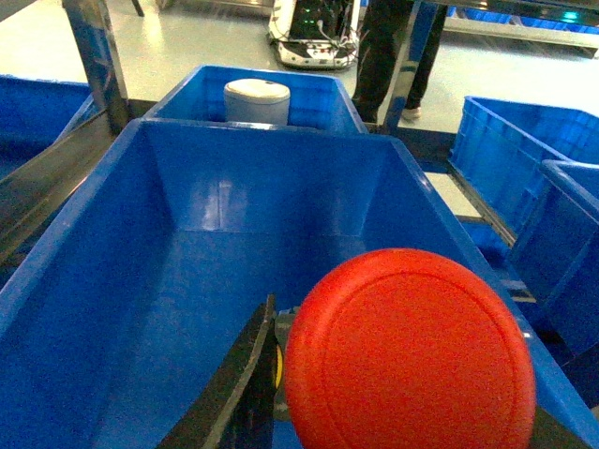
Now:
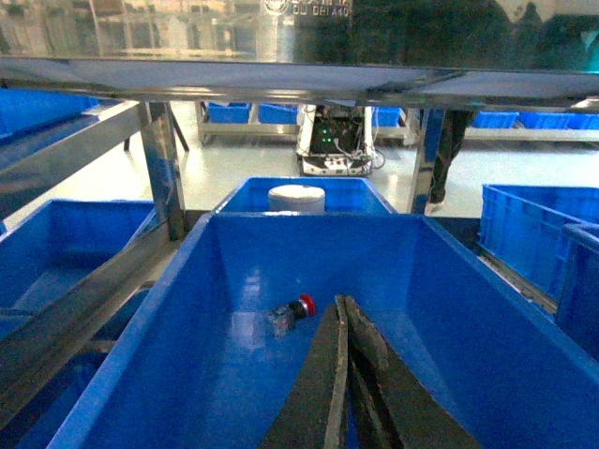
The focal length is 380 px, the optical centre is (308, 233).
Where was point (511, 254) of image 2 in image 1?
[480, 178]
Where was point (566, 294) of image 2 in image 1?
[527, 232]
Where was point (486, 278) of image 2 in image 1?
[448, 230]
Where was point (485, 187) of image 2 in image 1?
[467, 99]
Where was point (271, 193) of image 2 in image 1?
[227, 88]
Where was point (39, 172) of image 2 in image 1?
out of view
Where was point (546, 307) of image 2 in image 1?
[503, 237]
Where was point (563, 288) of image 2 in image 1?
[525, 225]
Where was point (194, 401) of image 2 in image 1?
[122, 335]
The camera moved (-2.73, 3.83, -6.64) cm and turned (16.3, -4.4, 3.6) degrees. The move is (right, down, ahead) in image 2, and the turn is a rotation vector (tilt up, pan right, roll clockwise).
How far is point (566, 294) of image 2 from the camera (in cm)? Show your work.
In image 1: (527, 232)
Lens distortion: small
Corrected for the turn = (527, 232) rotated by (-16.3, 4.4, -3.6) degrees = (580, 329)
Shift in y = 329 - 294 = 35 px
Pixels from centre = 329 - 233 = 96 px
Depth = (focal length * move down - pixels from centre * move ahead) / shift = (380 * 3.83 - 96 * (-6.64)) / 35 = (1455.4 - (-637.44)) / 35 = 2092.84 / 35 = 59.8 cm
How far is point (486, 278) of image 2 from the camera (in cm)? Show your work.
In image 1: (448, 230)
Lens distortion: small
Corrected for the turn = (448, 230) rotated by (-16.3, 4.4, -3.6) degrees = (491, 332)
Shift in y = 332 - 278 = 54 px
Pixels from centre = 332 - 233 = 99 px
Depth = (focal length * move down - pixels from centre * move ahead) / shift = (380 * 3.83 - 99 * (-6.64)) / 54 = (1455.4 - (-657.36)) / 54 = 2112.76 / 54 = 39.1 cm
